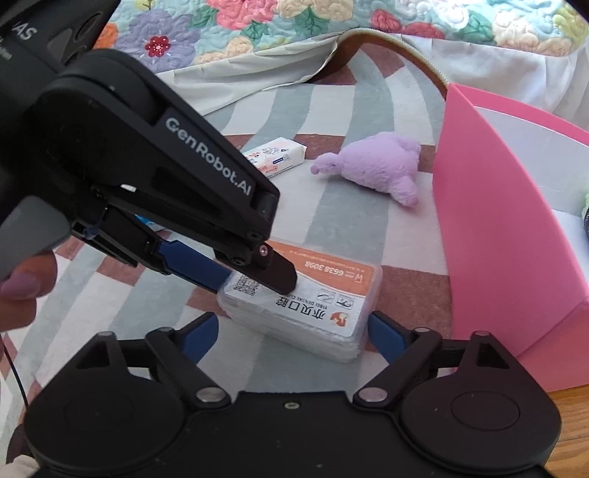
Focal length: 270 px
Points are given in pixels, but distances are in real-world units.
Q1. Please estimate how far the spot at (90, 356) lies from the spot at (432, 206).
A1. About 10.4 inches.

Q2. Assess if the spot at (90, 356) is at a larger distance from the camera than the spot at (330, 312).
A2. No.

Q3. Report the point-to-point distance between the spot at (330, 312) and the spot at (516, 300).
A3. ~3.6 inches

